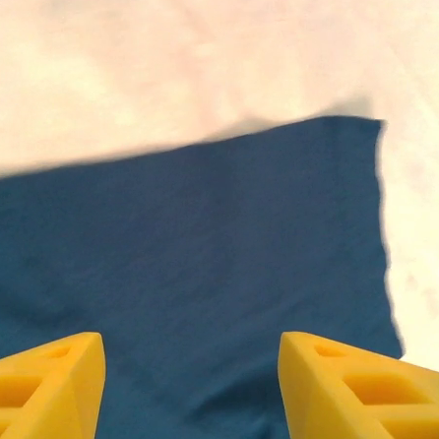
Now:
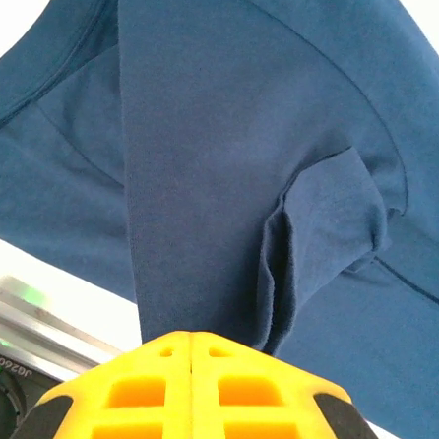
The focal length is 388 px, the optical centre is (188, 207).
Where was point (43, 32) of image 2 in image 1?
out of view
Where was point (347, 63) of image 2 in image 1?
out of view
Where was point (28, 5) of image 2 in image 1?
out of view
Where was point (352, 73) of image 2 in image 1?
out of view
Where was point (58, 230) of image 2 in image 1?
out of view
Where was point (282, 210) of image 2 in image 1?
out of view
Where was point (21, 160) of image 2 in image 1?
out of view
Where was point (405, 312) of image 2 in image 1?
out of view
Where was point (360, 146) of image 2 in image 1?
out of view
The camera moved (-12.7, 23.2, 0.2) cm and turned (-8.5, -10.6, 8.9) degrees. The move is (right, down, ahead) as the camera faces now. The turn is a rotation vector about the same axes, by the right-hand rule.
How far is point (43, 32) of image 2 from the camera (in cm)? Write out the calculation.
Same point in image 1: out of view, so can't triangulate
Depth ≈ 19.5 cm
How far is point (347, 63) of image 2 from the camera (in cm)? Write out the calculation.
Same point in image 1: out of view, so can't triangulate
Depth ≈ 20.3 cm
